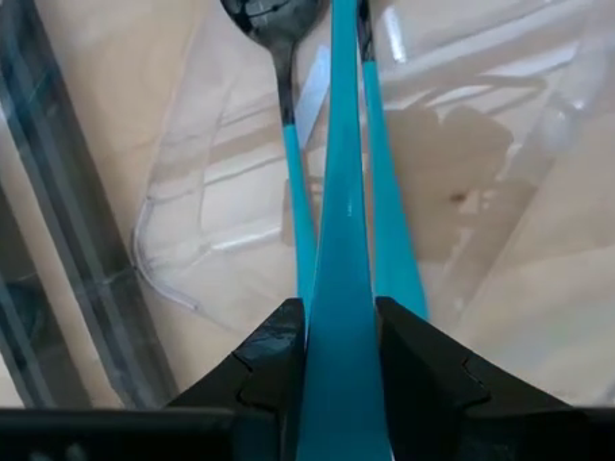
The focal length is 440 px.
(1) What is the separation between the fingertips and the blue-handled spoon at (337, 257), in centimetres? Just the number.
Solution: 2.4
